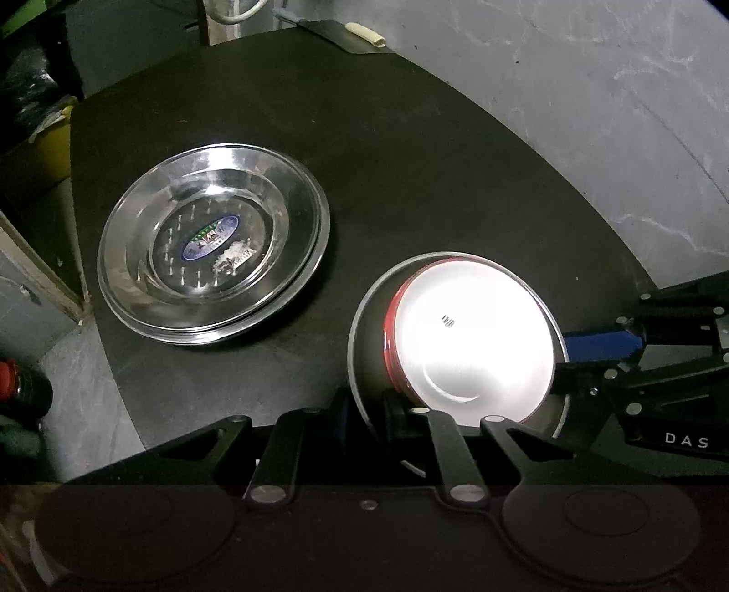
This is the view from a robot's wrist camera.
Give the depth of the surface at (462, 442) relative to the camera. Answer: 8.1 centimeters
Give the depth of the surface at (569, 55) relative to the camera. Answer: 24.2 centimeters
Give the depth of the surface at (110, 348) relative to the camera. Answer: 18.5 centimeters
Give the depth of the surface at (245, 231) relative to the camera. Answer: 22.6 centimeters
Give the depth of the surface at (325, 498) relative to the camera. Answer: 5.7 centimeters
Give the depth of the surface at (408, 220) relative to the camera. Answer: 26.6 centimeters
